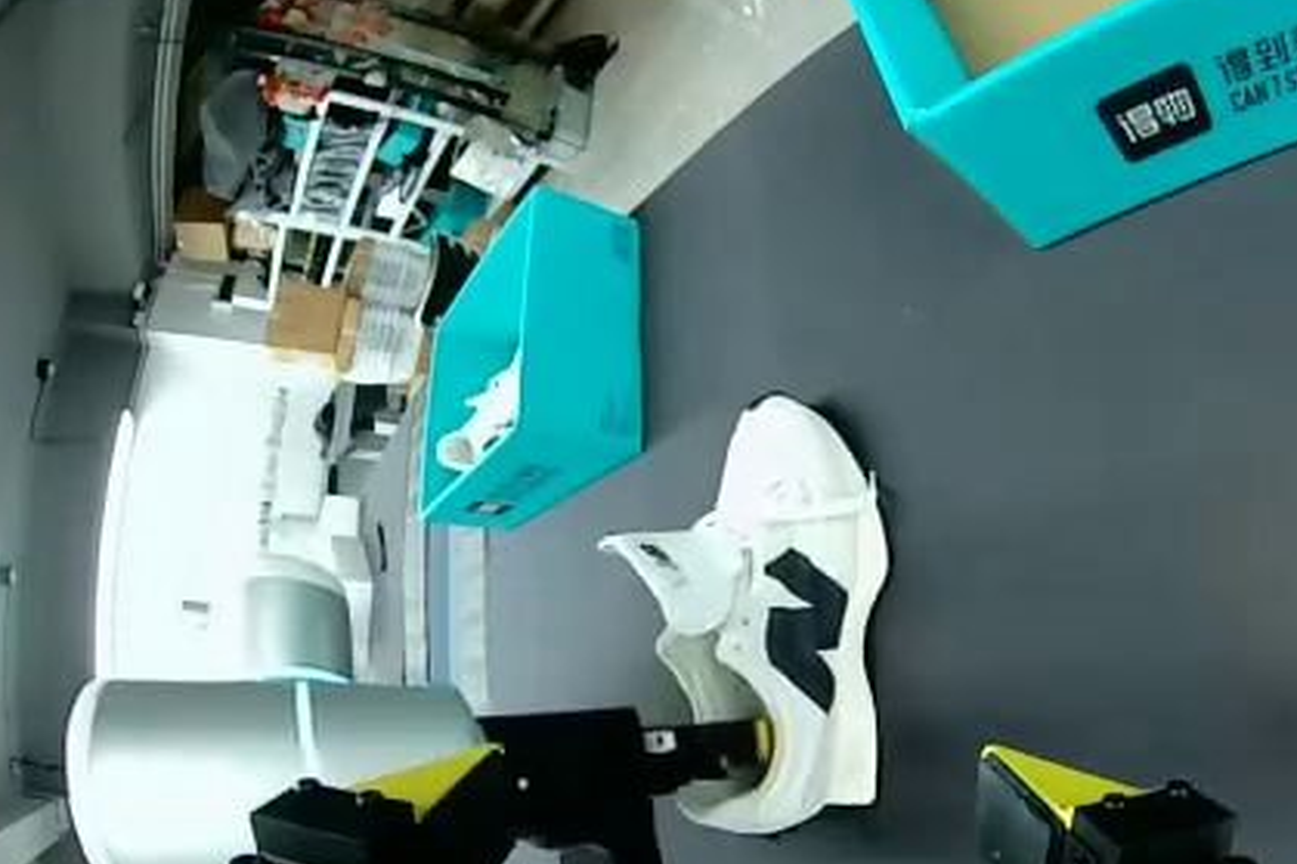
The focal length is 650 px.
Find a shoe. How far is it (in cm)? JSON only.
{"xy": [769, 586], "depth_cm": 39.1}
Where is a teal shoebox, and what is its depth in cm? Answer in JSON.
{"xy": [549, 301], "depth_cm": 60.3}
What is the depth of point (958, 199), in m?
0.390
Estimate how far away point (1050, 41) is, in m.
0.197
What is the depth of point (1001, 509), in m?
0.357
